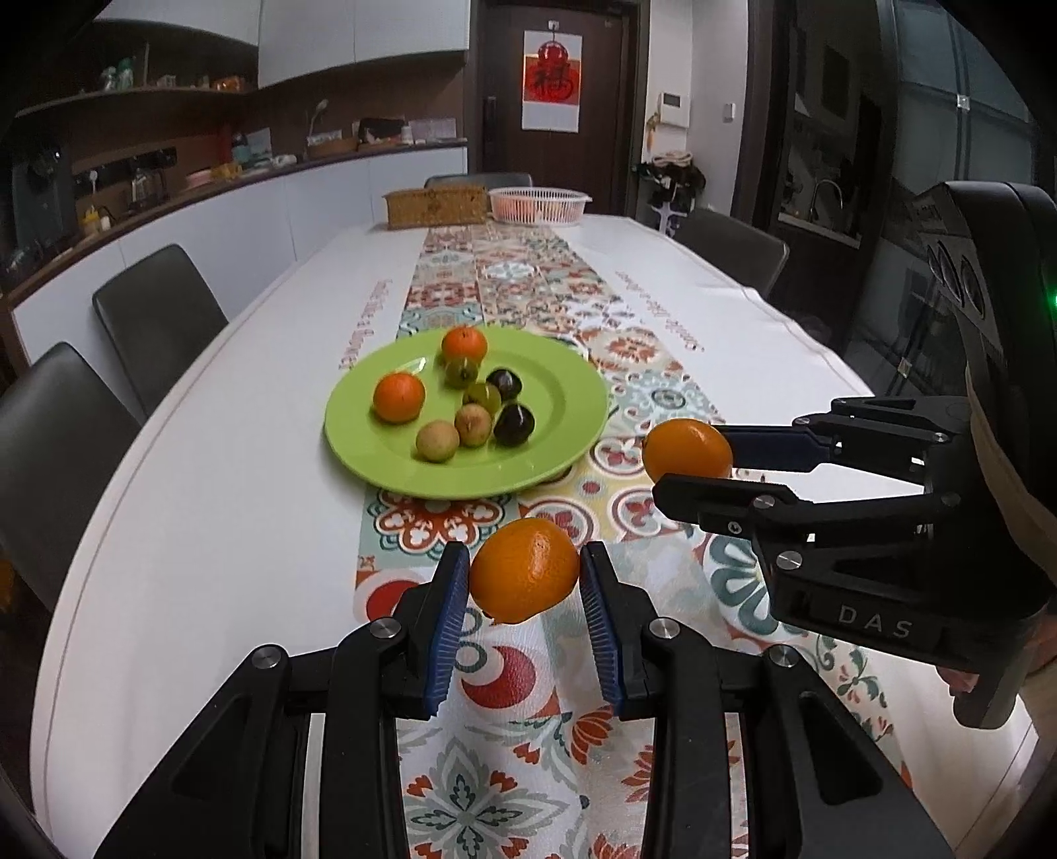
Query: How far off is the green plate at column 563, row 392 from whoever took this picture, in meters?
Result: Estimated at 0.325 m.
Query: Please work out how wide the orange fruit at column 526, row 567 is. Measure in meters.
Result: The orange fruit at column 526, row 567: about 0.034 m.
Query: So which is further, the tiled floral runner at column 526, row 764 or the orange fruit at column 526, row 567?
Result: The tiled floral runner is more distant.
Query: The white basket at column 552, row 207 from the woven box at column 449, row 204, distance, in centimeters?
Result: 25.5 cm or so.
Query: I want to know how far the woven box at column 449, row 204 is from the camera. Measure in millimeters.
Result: 858 mm or so.
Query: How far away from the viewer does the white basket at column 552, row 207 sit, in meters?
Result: Somewhere near 0.878 m.
